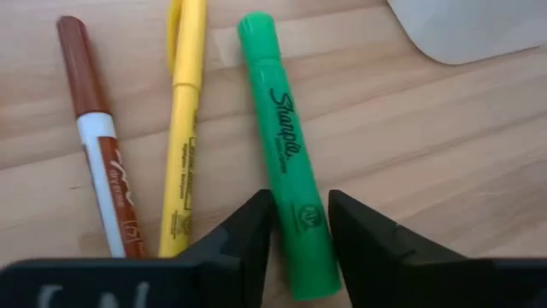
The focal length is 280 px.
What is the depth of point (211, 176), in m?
0.105
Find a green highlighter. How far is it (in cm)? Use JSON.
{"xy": [278, 120], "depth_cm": 10.2}
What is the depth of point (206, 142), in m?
0.109
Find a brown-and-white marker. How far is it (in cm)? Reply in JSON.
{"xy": [97, 154], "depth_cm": 9.2}
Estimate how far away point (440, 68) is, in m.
0.147
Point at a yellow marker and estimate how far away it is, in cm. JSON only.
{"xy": [185, 128], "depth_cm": 10.0}
